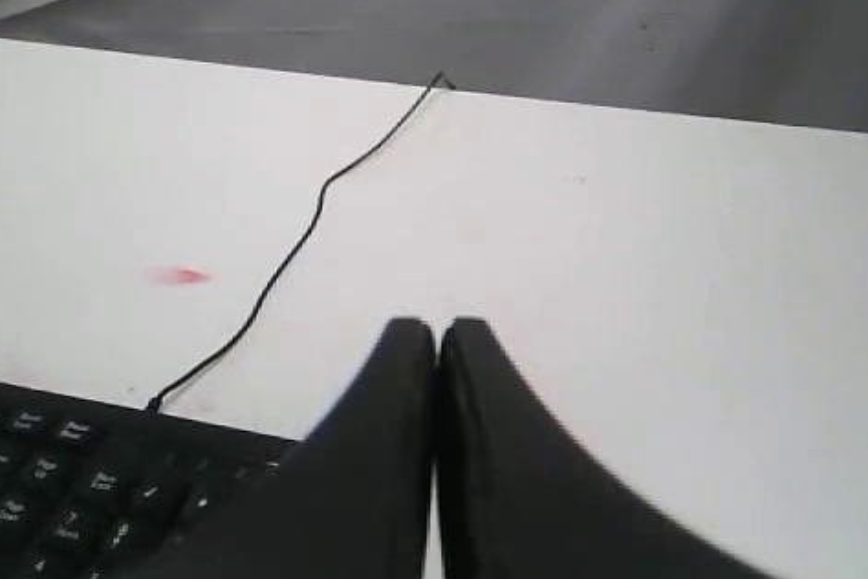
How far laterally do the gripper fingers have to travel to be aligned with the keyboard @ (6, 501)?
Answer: 5.5 inches to the left or so.
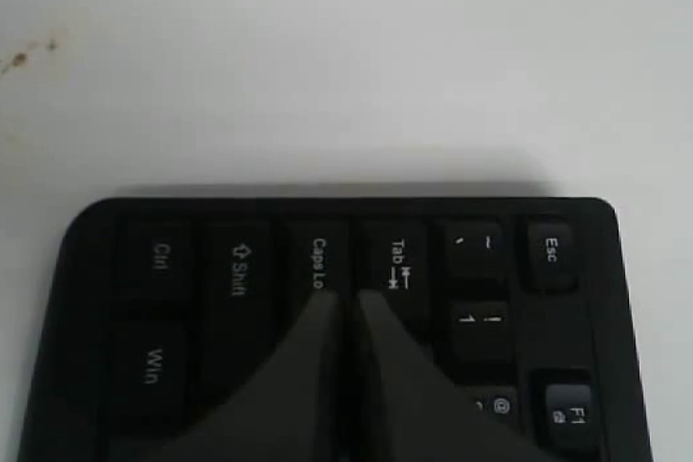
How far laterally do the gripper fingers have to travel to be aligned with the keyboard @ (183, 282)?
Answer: 1.5 inches to the left or so.
